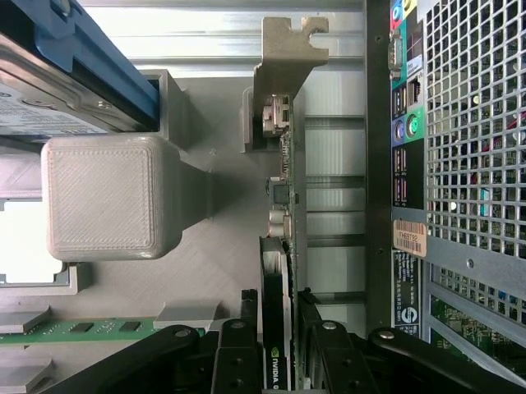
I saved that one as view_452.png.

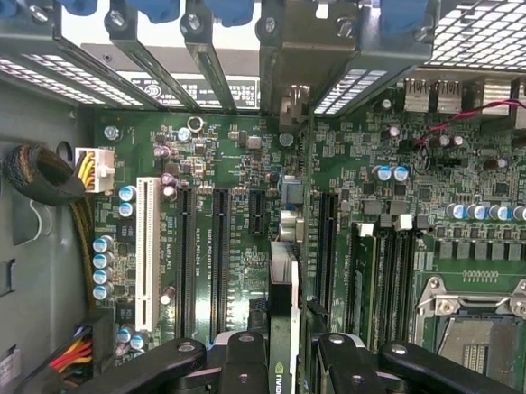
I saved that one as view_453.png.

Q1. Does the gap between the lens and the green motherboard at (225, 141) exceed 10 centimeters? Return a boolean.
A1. True

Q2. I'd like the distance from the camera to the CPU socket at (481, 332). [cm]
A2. 21.1 centimeters

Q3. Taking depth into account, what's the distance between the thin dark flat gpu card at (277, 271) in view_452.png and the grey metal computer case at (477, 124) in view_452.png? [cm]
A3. 9.9 centimeters

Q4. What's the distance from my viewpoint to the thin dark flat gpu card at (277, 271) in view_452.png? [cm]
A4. 13.6 centimeters

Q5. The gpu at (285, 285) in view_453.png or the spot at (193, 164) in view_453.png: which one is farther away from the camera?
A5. The spot at (193, 164) in view_453.png

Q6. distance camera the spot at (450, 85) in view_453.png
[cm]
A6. 18.7 centimeters

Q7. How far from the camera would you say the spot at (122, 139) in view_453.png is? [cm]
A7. 20.4 centimeters

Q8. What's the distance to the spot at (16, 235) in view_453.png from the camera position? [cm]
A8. 15.4 centimeters

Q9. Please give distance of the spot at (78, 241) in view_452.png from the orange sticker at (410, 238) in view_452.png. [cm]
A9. 16.6 centimeters

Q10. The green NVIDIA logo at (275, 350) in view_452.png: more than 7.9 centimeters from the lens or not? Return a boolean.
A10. True

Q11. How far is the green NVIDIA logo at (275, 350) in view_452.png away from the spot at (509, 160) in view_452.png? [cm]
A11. 11.4 centimeters

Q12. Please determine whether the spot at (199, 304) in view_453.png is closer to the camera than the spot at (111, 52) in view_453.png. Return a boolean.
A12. False

